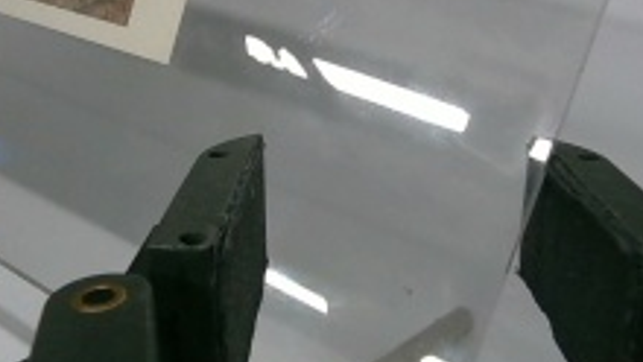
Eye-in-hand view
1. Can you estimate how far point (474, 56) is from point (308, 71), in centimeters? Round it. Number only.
6
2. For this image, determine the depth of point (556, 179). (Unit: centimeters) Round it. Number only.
9
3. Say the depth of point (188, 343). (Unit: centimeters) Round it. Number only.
8
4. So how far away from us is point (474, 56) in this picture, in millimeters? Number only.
212
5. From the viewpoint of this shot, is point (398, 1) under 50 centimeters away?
Yes.
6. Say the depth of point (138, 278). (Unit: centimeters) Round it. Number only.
7
